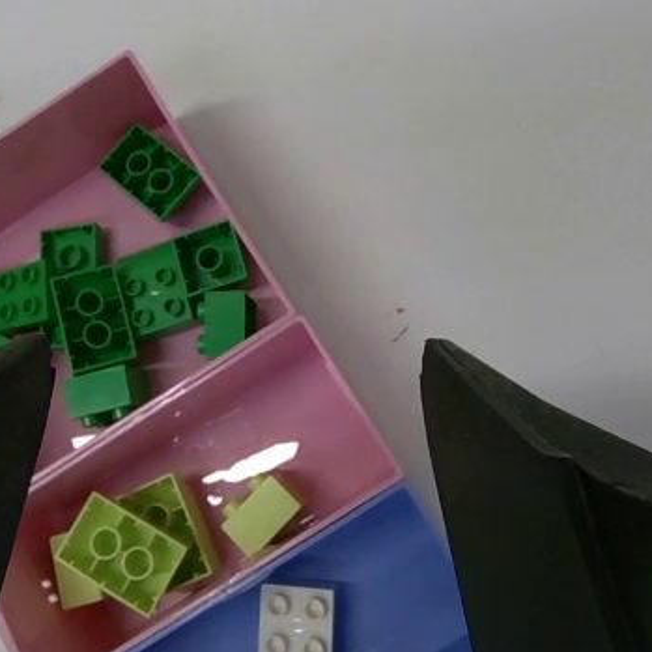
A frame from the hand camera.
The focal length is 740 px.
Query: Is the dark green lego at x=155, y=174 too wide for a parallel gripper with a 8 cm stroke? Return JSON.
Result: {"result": false}
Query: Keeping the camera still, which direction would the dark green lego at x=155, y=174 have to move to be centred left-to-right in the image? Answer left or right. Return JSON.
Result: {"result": "right"}
